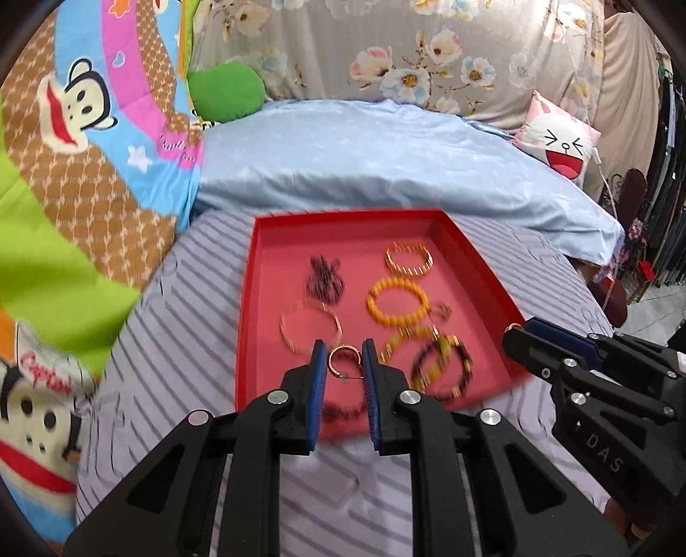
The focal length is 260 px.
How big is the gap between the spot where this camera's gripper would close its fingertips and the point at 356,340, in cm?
11.0

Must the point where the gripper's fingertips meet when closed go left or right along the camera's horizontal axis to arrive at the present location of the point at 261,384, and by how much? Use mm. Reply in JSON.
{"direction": "left", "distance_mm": 68}

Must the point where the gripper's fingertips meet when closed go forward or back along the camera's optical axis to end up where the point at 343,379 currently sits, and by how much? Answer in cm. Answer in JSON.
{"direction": "forward", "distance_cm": 7.9}

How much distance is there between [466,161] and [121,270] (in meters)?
0.73

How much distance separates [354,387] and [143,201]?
428mm

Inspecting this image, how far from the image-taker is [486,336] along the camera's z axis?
0.24 m

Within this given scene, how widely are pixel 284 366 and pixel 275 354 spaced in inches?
0.57

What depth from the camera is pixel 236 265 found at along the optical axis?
0.30m

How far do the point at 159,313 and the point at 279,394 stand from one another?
0.25m

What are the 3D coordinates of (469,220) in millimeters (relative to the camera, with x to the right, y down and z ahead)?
(213, -97, 402)

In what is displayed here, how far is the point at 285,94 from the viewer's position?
3.028 feet

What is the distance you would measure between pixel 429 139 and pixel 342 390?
0.72 meters

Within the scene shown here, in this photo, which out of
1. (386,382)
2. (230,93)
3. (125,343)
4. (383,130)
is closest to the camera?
(386,382)

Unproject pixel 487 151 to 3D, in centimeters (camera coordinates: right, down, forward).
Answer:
(46.2, -40.6, 68.3)

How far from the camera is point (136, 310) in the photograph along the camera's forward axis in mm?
241

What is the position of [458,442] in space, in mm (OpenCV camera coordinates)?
(35, 50, 63)

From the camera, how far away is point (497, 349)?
228 millimetres

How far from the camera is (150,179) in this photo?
0.35 metres

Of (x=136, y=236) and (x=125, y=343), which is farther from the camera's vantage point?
(x=136, y=236)

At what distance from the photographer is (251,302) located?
0.23 metres

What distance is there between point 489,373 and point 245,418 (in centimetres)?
22.9

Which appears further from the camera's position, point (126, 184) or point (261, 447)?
point (126, 184)

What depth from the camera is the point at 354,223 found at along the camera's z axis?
0.32 m

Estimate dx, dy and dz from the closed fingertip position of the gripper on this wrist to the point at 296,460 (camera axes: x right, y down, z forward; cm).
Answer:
(-3.5, 10.0, 2.9)

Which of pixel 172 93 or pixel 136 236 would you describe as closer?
pixel 136 236

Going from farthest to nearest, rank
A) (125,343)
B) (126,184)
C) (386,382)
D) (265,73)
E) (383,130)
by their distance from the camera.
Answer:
(265,73) → (383,130) → (126,184) → (125,343) → (386,382)

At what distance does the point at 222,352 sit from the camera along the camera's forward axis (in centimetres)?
22.0
